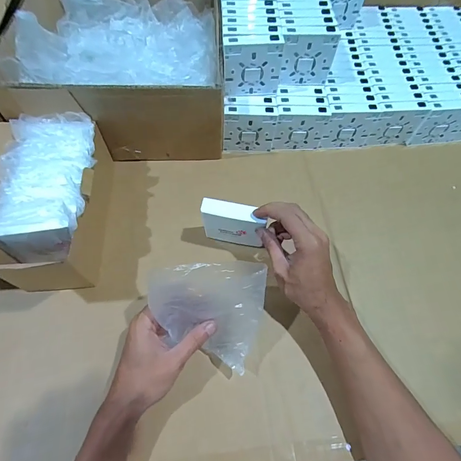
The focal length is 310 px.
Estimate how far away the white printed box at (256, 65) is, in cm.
47.0
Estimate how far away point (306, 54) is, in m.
0.478
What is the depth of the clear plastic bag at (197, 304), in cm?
34.3
